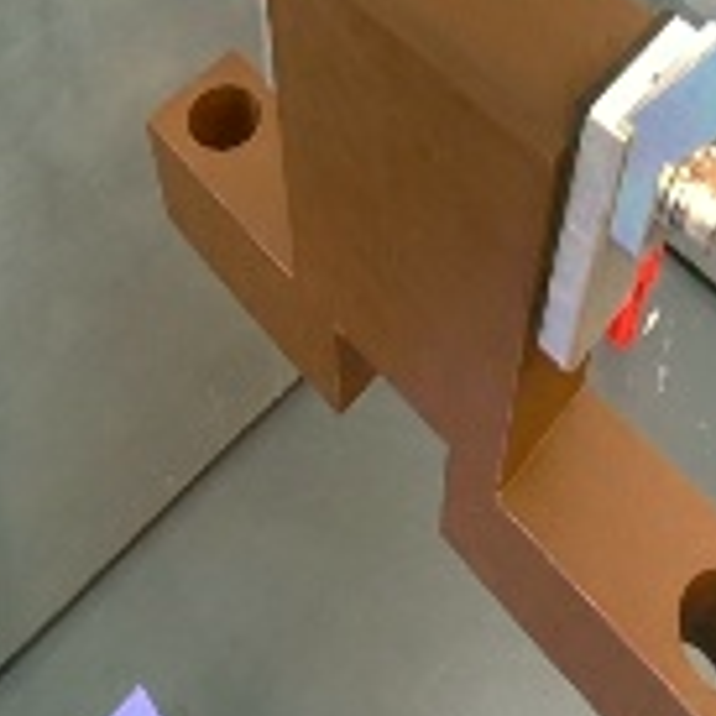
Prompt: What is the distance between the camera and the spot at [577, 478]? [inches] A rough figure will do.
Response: 7 in

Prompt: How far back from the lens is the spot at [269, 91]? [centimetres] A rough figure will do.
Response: 23 cm

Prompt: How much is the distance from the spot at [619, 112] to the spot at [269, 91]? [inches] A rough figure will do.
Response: 6 in

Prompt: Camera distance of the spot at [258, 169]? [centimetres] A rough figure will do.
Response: 22 cm

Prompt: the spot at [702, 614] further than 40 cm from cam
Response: no

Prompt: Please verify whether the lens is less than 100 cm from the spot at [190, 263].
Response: yes

